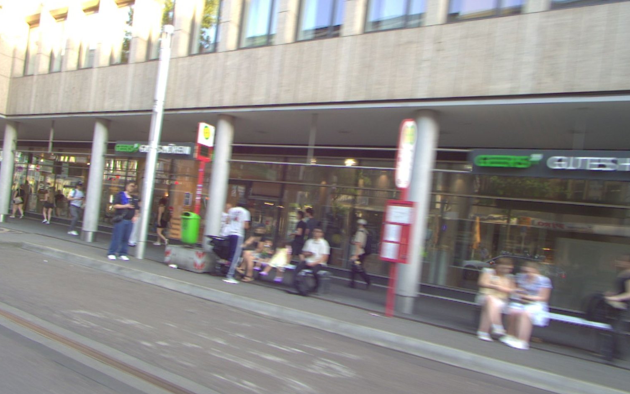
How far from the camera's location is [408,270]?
7.95m

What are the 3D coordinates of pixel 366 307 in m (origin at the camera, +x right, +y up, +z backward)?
(1.01, -2.11, -8.08)

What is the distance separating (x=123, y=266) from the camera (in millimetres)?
8921

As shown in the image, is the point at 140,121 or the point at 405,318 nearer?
the point at 405,318

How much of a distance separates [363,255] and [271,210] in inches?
177

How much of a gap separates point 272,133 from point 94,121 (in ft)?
20.2

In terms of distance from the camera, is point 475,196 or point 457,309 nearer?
point 457,309

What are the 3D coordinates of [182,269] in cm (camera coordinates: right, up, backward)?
(-317, -167, -970)

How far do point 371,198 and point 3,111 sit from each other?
544 inches

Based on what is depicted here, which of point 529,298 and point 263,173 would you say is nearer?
point 529,298

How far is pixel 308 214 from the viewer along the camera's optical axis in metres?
11.9

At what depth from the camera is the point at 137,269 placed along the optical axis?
8.86 metres

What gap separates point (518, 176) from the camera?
7.39 m

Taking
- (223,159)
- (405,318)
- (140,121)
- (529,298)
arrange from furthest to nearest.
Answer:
(140,121), (223,159), (405,318), (529,298)

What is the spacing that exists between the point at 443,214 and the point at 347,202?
5736mm

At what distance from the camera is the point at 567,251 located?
9618mm

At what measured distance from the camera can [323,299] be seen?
833 centimetres

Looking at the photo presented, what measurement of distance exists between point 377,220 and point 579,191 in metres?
4.85

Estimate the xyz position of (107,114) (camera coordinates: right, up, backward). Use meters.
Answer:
(-6.31, 2.39, -12.54)

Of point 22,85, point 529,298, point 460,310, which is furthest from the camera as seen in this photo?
point 22,85

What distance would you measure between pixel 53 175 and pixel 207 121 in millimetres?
14727

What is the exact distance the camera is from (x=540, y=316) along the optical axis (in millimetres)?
6560

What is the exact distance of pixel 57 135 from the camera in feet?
58.0
